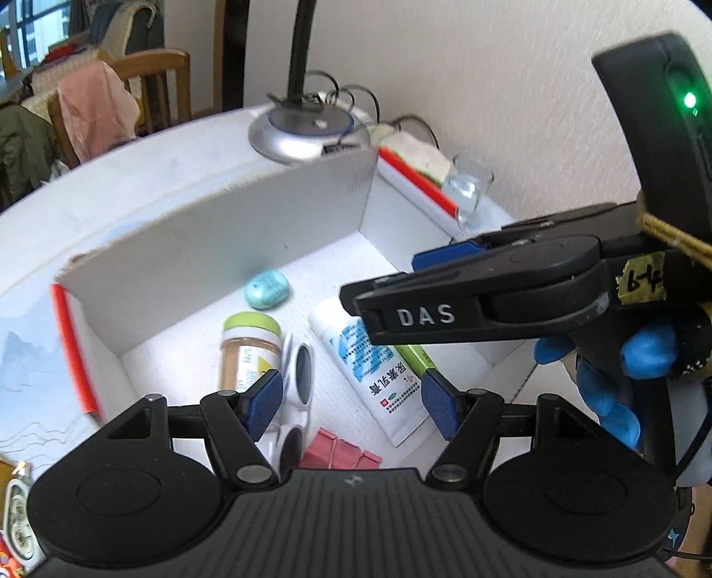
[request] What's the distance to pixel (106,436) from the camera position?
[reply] 6.3 cm
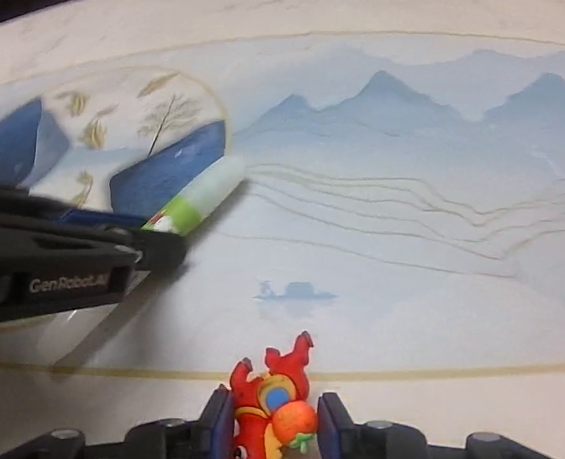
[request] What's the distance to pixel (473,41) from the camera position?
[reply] 36.1 cm
